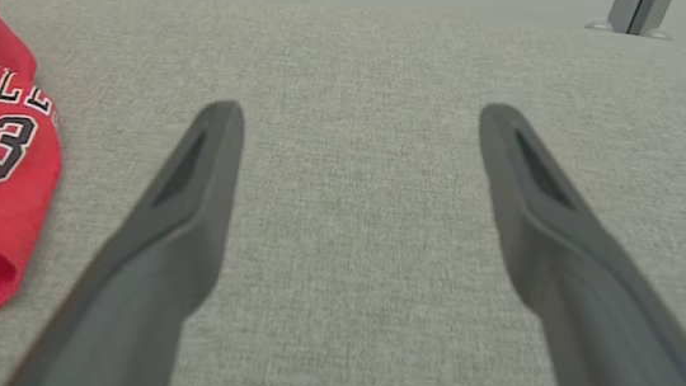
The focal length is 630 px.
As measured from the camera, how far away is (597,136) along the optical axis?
0.300 metres

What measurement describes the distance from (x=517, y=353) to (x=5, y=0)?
35.2 cm

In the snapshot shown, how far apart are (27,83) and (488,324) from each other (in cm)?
20.7

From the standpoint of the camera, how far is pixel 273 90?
308 millimetres

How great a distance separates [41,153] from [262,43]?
140 mm

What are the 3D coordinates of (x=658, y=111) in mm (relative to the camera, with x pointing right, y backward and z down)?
(171, -325, -44)

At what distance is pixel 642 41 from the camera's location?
1.308 feet

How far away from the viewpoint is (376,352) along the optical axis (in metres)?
0.209

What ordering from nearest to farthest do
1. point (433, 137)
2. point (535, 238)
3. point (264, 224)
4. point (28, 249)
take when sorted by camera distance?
point (535, 238) → point (28, 249) → point (264, 224) → point (433, 137)

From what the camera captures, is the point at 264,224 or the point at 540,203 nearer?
the point at 540,203

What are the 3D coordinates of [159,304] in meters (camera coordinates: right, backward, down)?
(-0.021, -0.078, 0.013)

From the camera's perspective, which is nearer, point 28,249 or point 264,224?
point 28,249

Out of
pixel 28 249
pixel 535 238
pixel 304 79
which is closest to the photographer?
pixel 535 238

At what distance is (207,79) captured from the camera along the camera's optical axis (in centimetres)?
31.2

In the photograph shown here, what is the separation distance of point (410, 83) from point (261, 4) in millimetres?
137

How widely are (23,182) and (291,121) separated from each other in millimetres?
112

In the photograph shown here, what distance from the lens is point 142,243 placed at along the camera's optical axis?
0.080 metres

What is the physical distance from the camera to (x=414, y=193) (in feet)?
0.853

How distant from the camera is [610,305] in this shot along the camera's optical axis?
0.071 m

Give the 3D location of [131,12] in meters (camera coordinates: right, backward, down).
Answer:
(-0.128, -0.369, -0.109)

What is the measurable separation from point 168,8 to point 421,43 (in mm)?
159

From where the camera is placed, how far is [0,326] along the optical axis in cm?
20.7

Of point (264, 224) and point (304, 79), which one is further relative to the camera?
point (304, 79)
